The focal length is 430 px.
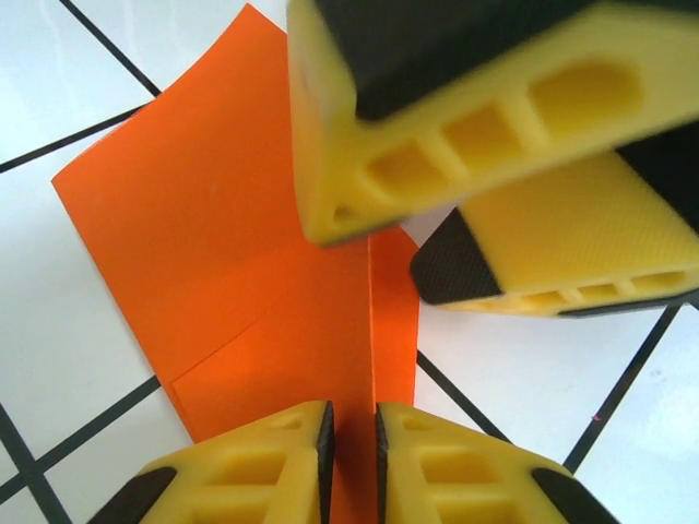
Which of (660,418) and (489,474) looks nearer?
(489,474)

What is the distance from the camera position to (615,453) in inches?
5.21

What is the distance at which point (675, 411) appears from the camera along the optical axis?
14.3cm

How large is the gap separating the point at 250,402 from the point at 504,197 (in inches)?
3.41

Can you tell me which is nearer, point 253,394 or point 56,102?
point 253,394

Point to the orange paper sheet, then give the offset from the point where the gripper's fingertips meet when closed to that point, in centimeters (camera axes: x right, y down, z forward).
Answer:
[230,251], offset (-4.0, -3.8, 4.8)

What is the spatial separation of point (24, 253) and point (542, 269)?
0.499 feet

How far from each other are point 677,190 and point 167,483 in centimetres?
9.6

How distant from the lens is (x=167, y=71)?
0.620ft

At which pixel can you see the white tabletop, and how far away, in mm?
(66, 66), 182 mm

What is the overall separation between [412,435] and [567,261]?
0.157 ft

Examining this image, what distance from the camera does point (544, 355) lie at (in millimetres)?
146

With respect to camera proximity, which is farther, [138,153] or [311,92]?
[138,153]

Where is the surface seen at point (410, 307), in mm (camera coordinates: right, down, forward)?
(21, 14, 144)

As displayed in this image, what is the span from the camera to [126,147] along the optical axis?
6.30 inches

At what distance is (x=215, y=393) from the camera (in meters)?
0.122

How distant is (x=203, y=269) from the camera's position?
0.138 meters

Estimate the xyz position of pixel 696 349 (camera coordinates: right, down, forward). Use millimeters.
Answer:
(127, 31, 156)

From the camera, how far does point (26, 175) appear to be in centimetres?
15.2
